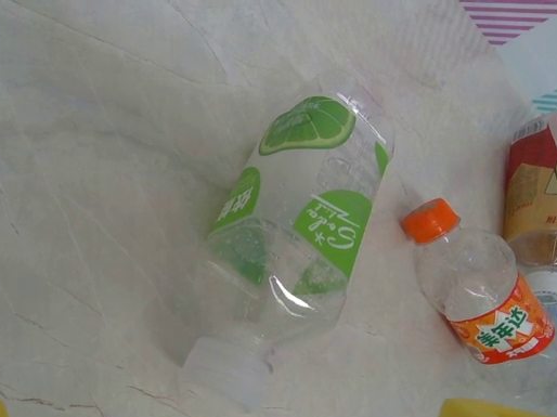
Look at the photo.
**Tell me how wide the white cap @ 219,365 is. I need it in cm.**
around 1.8 cm

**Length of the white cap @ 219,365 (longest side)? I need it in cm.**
around 3.1 cm

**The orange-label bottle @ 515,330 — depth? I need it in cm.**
around 26.5 cm

